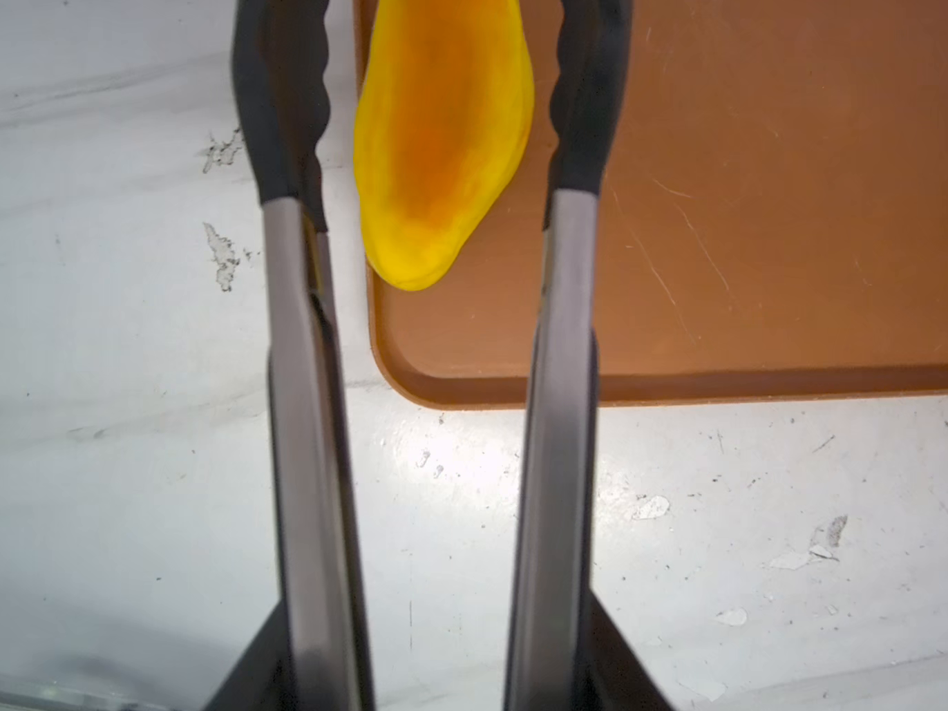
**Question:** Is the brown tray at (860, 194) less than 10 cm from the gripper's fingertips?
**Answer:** no

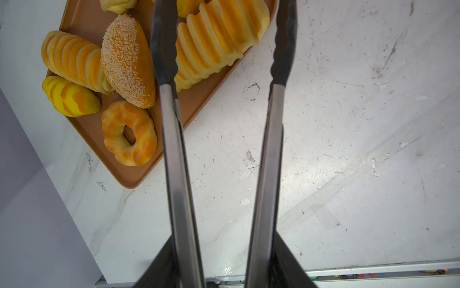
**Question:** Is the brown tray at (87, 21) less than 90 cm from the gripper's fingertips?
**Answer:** yes

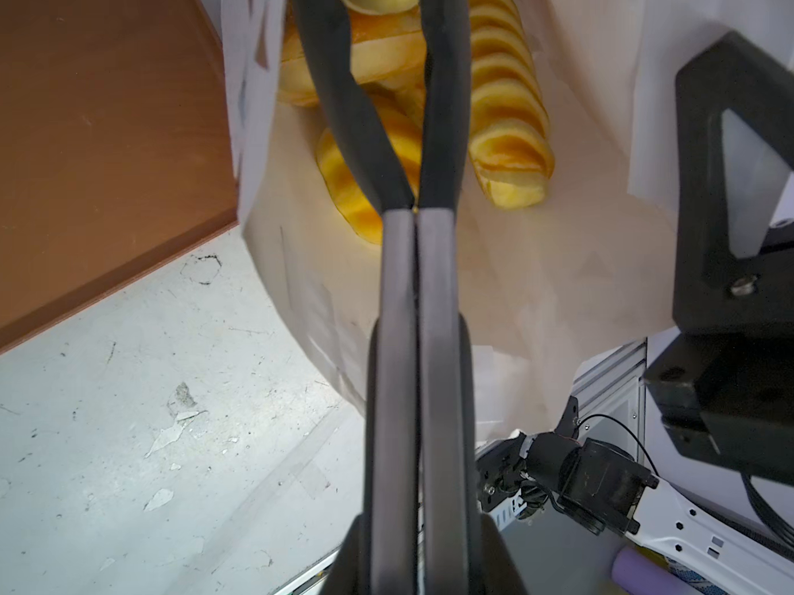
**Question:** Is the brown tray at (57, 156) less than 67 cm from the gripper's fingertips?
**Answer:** yes

